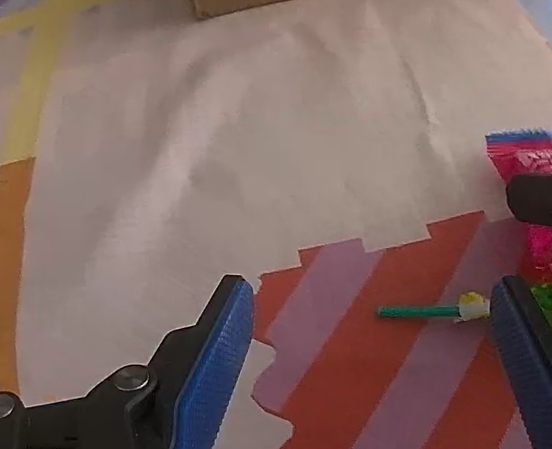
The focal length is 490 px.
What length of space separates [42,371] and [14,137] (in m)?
0.126

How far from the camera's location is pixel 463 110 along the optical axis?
0.669 ft

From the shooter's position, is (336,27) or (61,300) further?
(336,27)

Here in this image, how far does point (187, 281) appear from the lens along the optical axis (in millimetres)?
183

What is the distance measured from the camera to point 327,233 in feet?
0.608

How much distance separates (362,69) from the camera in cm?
22.2

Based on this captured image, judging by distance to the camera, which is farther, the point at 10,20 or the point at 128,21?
the point at 10,20

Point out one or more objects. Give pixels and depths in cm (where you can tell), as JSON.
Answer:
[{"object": "small wrapped sweet", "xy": [433, 311], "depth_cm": 16.1}, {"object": "packet", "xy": [540, 169]}]

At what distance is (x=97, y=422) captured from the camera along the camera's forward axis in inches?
2.92

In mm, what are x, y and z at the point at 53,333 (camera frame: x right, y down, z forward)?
(-91, 45, 179)

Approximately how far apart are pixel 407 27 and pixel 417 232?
0.121 meters

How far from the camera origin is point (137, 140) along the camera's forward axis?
0.218 meters

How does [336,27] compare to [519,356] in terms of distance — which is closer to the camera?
[519,356]

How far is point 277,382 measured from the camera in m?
0.162

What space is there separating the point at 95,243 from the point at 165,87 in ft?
0.283

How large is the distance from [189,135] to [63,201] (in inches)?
2.62

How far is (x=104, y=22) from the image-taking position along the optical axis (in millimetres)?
265

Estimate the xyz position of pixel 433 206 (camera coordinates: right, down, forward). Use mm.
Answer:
(62, -6, 184)
